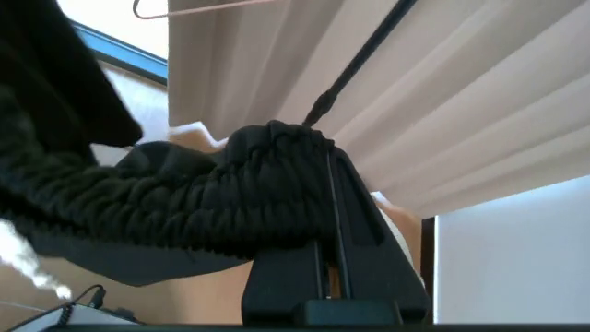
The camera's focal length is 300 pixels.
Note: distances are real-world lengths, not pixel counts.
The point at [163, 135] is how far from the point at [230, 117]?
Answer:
0.35 m
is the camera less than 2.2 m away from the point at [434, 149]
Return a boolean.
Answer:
true
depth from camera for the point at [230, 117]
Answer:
1.19 m
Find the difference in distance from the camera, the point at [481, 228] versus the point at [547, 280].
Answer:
0.30 m
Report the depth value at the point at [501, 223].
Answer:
1.23 m
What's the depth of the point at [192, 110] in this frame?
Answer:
1.23 m
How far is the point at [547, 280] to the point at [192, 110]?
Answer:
1.44 m
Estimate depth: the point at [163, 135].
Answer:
1.31 m
